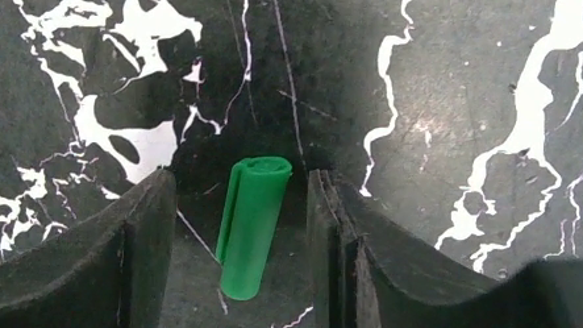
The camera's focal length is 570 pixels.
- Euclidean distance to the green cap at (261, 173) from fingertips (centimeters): 0.7
